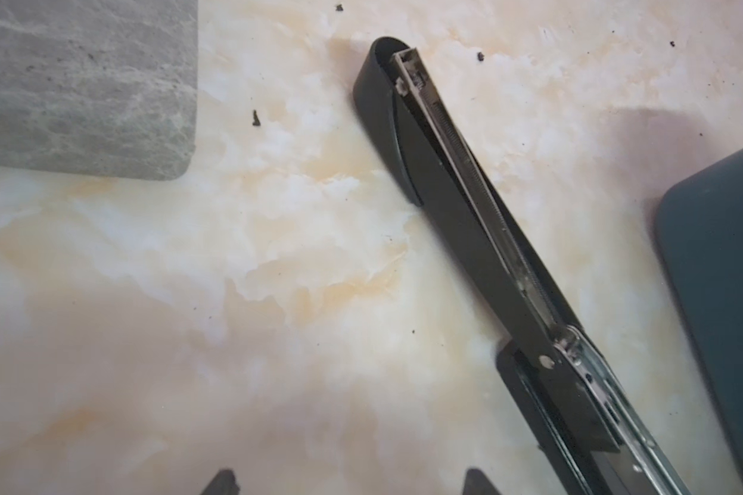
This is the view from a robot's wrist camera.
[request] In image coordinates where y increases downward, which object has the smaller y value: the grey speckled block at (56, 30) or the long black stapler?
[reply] the grey speckled block
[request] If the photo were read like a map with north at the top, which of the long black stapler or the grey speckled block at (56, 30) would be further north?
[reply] the grey speckled block
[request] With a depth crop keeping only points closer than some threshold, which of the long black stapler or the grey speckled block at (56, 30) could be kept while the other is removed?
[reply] the grey speckled block
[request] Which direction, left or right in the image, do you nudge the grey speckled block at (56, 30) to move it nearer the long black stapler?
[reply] right
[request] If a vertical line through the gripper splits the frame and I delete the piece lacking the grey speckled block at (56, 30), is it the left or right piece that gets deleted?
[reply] right
